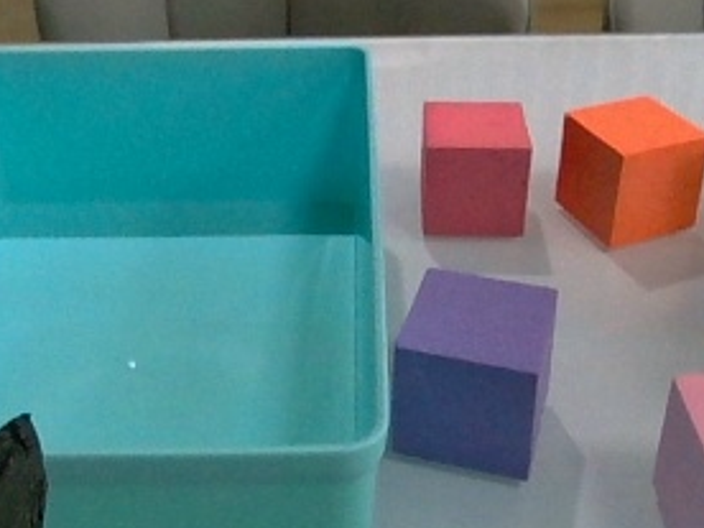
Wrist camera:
[request] Please report the distance between the lens and the point at (77, 465).
[reply] About 31.1 centimeters
[request] Please report the distance between the lens and the point at (281, 16).
[reply] About 107.2 centimeters
[request] Please report the distance between the lens and the point at (312, 406).
[reply] About 47.6 centimeters
[request] Please report the distance between the lens and the point at (156, 218).
[reply] About 60.7 centimeters
[request] Please report the distance between the lens and the point at (159, 322).
[reply] About 53.1 centimeters
[request] Please report the distance between the lens and the point at (11, 82).
[reply] About 58.0 centimeters
